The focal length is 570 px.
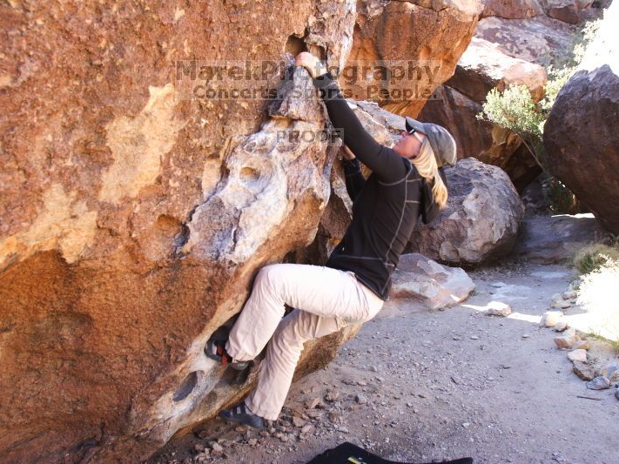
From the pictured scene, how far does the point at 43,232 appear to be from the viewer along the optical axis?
196cm

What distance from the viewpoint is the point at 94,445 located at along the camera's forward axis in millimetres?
2549

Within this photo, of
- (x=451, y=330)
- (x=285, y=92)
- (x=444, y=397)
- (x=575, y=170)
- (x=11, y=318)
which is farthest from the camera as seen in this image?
(x=575, y=170)

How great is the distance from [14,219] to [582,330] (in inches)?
163

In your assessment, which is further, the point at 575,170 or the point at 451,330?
the point at 575,170

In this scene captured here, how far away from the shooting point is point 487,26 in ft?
43.1

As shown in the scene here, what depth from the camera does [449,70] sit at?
888 cm

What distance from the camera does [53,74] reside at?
6.19 ft

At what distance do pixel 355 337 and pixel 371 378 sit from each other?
0.89 metres

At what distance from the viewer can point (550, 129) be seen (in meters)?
7.37

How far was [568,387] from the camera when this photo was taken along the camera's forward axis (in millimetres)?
3670

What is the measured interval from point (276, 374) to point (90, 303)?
0.96 metres

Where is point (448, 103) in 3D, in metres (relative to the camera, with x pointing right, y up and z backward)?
(2.71, 2.51, -11.08)

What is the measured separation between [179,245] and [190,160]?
36 centimetres

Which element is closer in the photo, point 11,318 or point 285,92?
point 11,318

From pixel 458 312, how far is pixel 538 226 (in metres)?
3.52

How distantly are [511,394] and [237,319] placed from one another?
200 centimetres

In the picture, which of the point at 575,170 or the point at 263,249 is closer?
the point at 263,249

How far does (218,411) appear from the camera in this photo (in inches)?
118

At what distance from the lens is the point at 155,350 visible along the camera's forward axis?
2500 mm

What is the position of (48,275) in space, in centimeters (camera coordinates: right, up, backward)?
(-99, -16, -215)

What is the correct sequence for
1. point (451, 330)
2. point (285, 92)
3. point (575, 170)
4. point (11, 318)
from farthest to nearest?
point (575, 170), point (451, 330), point (285, 92), point (11, 318)

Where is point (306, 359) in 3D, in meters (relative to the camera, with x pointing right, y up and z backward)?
(-0.02, -0.78, -3.47)
